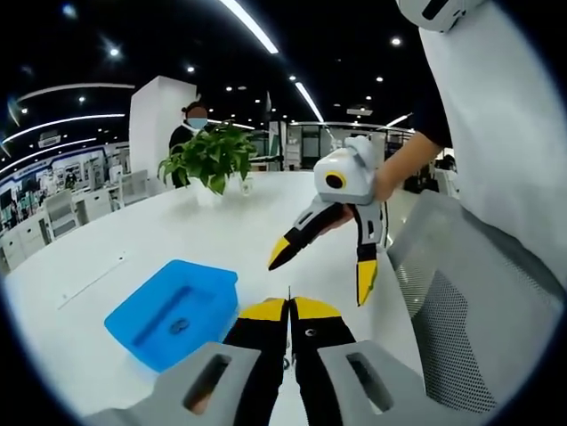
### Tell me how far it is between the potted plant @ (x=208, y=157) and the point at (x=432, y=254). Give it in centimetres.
69 cm

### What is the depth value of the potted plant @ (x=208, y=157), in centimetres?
60 cm

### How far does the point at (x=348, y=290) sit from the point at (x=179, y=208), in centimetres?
72 cm

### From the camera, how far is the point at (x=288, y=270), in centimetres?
33 cm

